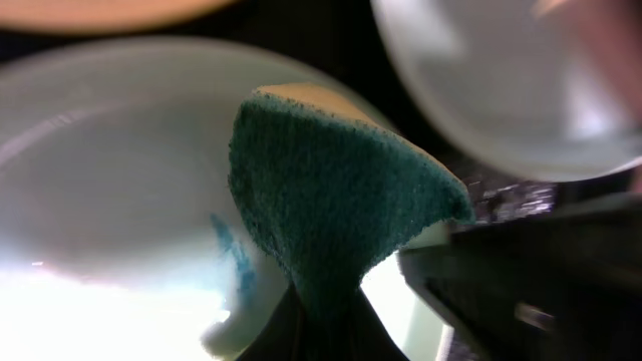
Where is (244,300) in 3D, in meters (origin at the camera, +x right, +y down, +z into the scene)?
(-0.030, 0.044, 0.122)

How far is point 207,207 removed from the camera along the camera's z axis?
4.40 inches

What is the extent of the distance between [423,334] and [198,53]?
15.1 cm

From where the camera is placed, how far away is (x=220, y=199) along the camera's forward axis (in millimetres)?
113

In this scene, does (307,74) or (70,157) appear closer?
(70,157)

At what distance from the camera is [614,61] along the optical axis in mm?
175

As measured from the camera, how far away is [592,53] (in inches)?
6.63

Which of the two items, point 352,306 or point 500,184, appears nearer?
point 352,306

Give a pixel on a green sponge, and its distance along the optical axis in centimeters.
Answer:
(326, 185), 7.5 centimeters

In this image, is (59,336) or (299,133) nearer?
(299,133)

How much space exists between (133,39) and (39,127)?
0.123 ft

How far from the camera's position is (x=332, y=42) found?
0.399ft

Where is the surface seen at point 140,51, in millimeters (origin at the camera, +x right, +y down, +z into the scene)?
(-56, -40, 99)

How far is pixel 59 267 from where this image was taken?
0.100 m

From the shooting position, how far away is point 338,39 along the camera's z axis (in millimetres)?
122

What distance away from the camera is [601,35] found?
168 mm

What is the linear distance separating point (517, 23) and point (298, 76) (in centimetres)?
10.9

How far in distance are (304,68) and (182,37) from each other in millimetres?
42
